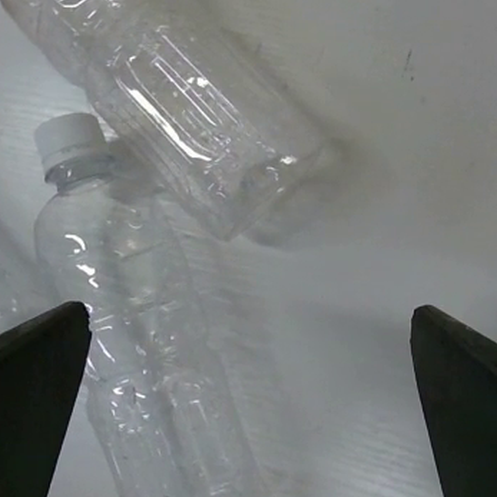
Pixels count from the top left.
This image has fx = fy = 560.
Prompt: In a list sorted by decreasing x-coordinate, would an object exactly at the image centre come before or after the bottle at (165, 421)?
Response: before

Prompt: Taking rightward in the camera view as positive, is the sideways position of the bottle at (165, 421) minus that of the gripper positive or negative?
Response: negative

